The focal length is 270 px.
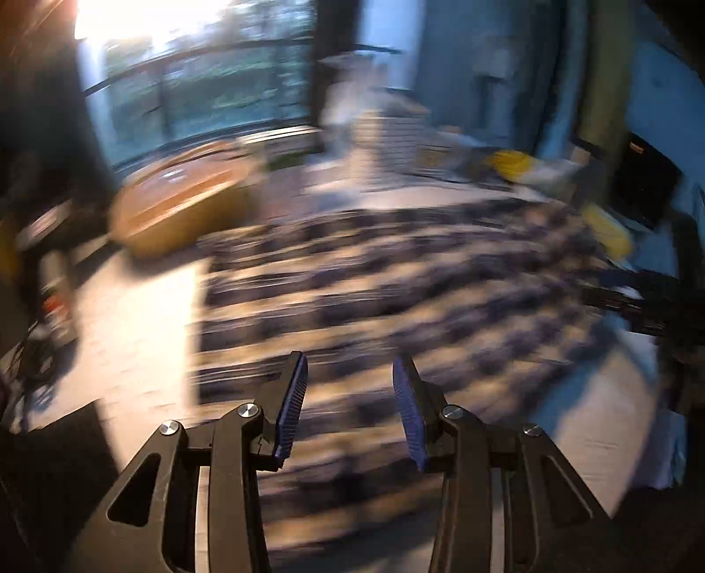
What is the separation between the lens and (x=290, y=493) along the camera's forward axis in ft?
0.40

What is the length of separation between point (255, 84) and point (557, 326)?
202.9cm

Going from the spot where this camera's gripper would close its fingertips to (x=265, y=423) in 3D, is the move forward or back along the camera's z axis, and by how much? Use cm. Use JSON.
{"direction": "back", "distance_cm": 5.7}

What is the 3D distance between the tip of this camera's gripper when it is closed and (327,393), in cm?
5.5

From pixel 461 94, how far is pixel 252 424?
2285 mm

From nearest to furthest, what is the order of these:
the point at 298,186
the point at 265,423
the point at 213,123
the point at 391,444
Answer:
1. the point at 265,423
2. the point at 391,444
3. the point at 298,186
4. the point at 213,123

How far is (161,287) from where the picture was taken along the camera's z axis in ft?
0.75

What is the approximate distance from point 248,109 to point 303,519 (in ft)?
6.79

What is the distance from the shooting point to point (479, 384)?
0.17 metres

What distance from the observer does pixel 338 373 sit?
0.596 ft

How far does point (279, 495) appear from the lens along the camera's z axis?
0.12 metres

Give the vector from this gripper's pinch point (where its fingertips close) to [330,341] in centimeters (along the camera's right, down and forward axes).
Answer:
(-1.4, 0.2, 6.8)

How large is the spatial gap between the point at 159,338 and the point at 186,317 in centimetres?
3.2

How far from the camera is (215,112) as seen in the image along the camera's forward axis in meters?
1.40

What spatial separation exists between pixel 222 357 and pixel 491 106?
2.07 meters

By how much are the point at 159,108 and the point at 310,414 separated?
6.478 ft

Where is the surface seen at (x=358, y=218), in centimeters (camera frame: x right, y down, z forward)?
(0.8, -7.7, 27.9)

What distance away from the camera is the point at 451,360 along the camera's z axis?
0.616 ft

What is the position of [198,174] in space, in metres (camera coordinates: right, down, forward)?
(-0.171, -0.132, 0.249)

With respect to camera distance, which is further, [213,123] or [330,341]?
[213,123]

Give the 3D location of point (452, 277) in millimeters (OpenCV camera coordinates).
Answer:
(96, -14, 242)

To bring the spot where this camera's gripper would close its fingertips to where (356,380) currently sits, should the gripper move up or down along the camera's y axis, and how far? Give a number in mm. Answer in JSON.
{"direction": "down", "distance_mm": 26}

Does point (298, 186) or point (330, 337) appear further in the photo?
point (298, 186)

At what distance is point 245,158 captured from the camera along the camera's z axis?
25.5 cm

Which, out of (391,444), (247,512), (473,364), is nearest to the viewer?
(247,512)

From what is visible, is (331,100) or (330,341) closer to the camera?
(330,341)

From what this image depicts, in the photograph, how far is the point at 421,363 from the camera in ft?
0.61
